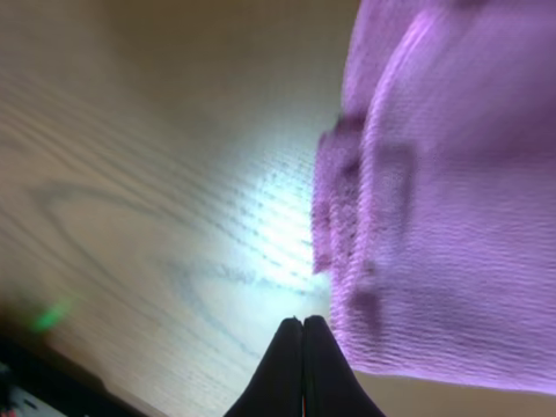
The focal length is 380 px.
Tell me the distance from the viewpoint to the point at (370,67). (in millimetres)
approximately 151 millimetres
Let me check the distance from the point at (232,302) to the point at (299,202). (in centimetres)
approximately 8.5 centimetres
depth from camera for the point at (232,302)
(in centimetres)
approximately 23.3 centimetres
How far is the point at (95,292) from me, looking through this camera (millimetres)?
approximately 279 millimetres
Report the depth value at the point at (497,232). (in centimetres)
approximately 15.4 centimetres
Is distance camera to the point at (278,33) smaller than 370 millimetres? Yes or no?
yes
